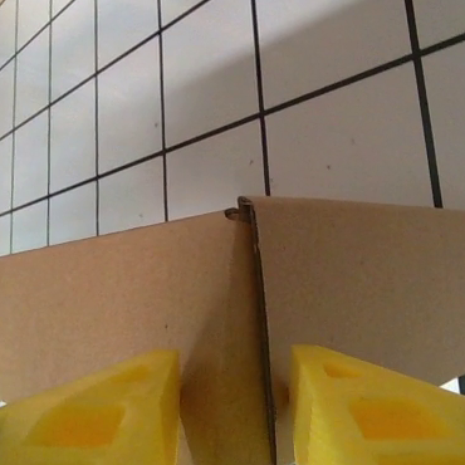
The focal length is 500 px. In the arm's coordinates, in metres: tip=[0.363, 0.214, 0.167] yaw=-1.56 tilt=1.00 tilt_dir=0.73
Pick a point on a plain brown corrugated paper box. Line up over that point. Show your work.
Plain brown corrugated paper box: at (406, 289)
Spot straight below the gripper: (234, 374)
Error right in the picture ≈ 0.003 m
Error up in the picture ≈ 0.016 m
Picture right, in the arm's axes = (cos(yaw), sin(yaw)) = (cos(-1.56), sin(-1.56)) = (0.011, -1.000)
Picture up, in the arm's axes = (-sin(yaw), cos(yaw)) = (1.000, 0.011)
Move = error right × picture right + error up × picture up = 0.003 × (0.011, -1.000) + 0.016 × (1.000, 0.011) = (0.016, -0.003) m
New position = tip + move = (0.363, 0.214) + (0.016, -0.003) = (0.379, 0.211) m
Length of the move = √(0.016² + (-0.003)²) = 0.016 m
Lined up to begin with (within 0.02 m)? 0.016 < 0.02, so yes
